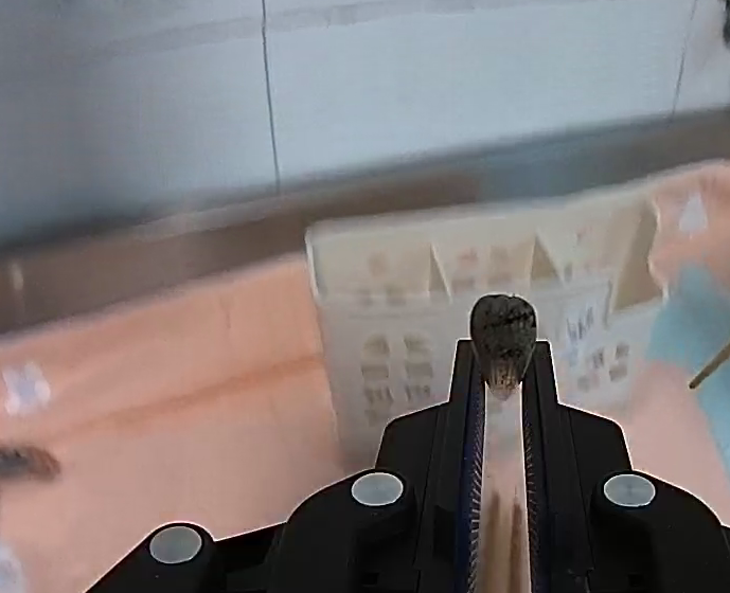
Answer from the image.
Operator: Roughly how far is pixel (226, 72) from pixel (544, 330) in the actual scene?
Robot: 23.4 cm
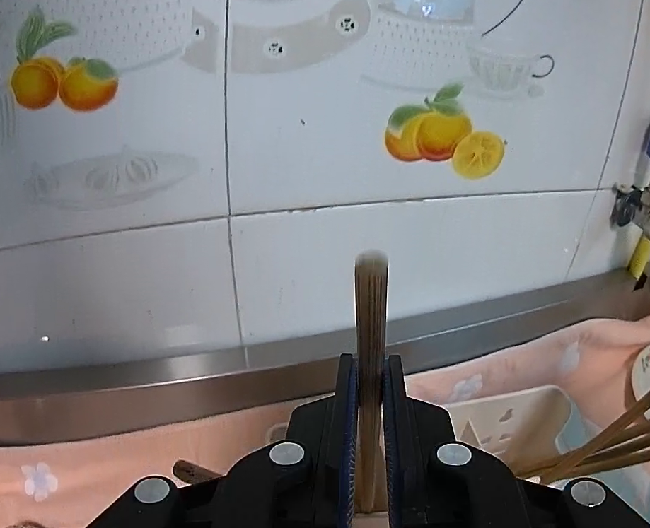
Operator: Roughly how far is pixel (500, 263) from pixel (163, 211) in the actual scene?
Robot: 27.8 cm
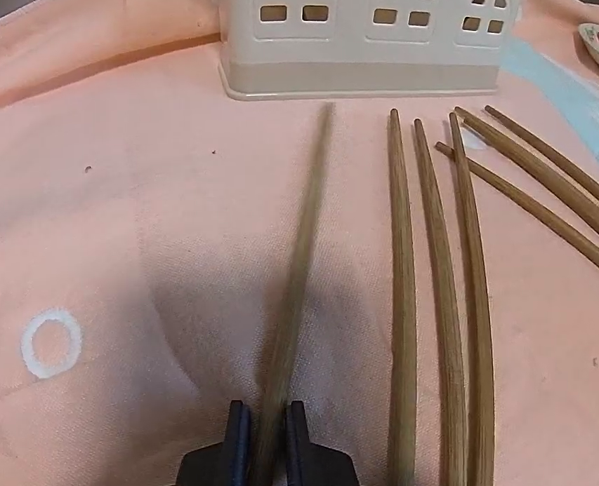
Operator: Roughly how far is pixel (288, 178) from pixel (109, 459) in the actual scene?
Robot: 13.6 cm
